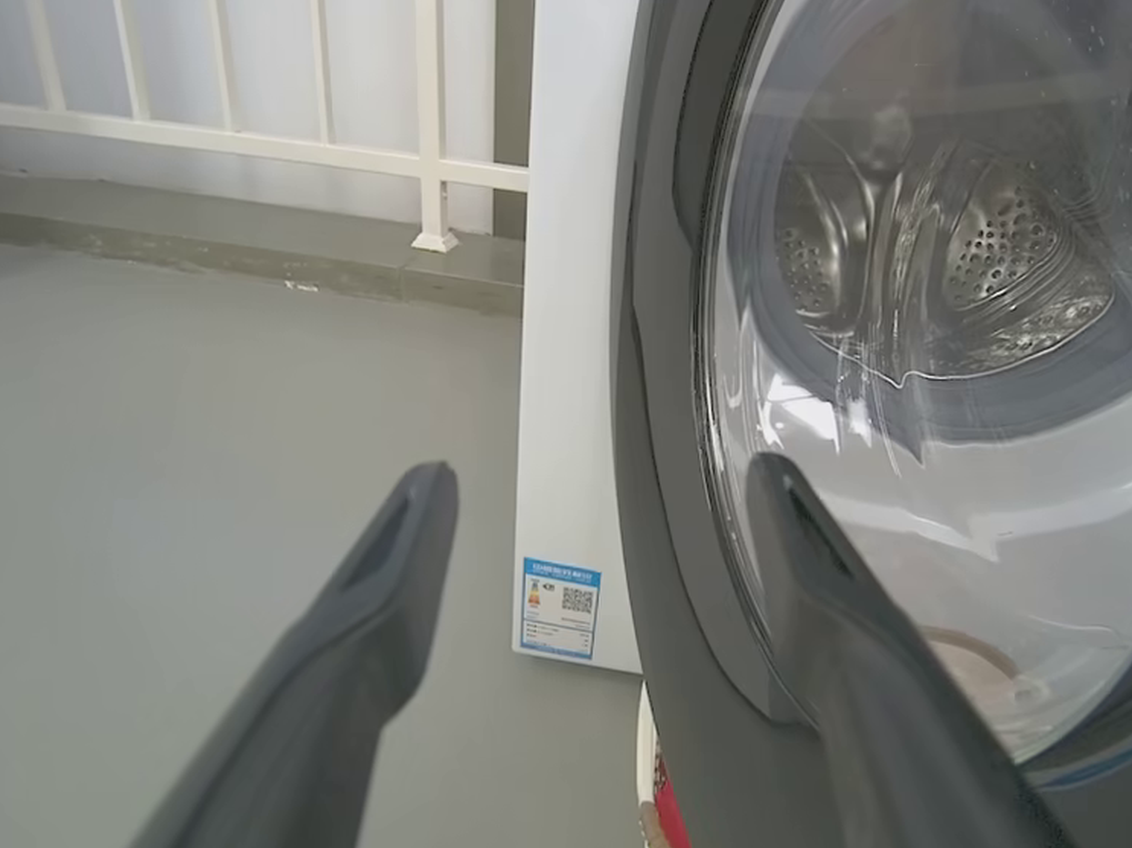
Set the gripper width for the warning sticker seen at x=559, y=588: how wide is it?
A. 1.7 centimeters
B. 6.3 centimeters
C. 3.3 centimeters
B

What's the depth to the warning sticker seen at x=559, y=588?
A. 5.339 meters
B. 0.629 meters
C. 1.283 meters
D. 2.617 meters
B

